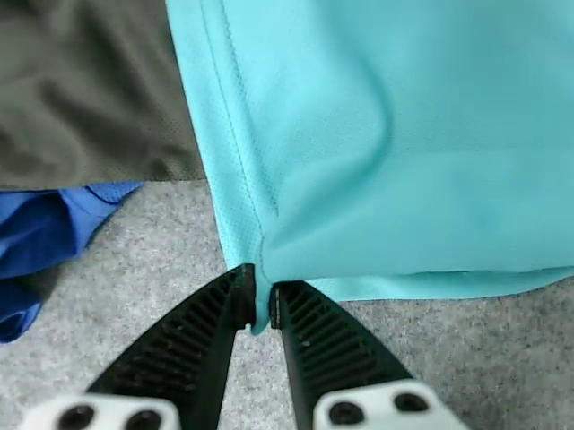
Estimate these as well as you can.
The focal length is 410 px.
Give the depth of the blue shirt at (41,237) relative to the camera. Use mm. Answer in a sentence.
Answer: The blue shirt at (41,237) sits 148 millimeters from the camera.
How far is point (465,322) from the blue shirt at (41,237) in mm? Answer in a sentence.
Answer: The real-world distance between point (465,322) and the blue shirt at (41,237) is approximately 167 millimeters.
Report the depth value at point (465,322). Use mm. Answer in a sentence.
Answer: Relative to the camera, point (465,322) sits at a depth of 168 millimeters.
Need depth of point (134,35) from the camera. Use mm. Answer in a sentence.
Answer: The depth of point (134,35) is 149 millimeters.
